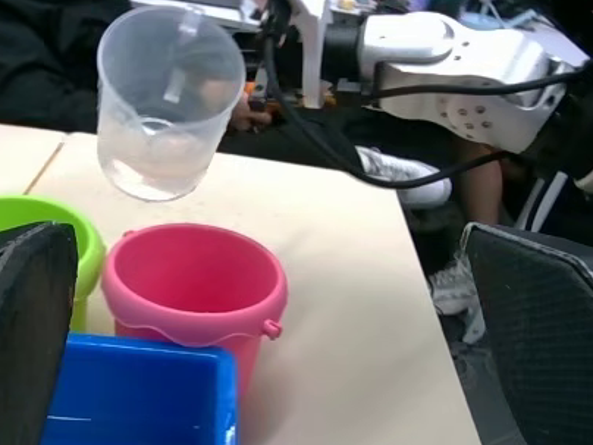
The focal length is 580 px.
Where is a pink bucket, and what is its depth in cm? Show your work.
Location: (191, 285)
Opposite edges: (110, 250), (278, 334)
Size in the image = √((278 − 110)² + (334 − 250)²) = 188 px
Real size ≈ 11.4 cm
Distance = focal length × real size / size in the image = 580 × 11.4 / 188 = 35.2 cm
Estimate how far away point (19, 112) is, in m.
0.793
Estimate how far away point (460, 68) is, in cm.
34.7
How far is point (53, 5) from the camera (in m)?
0.892
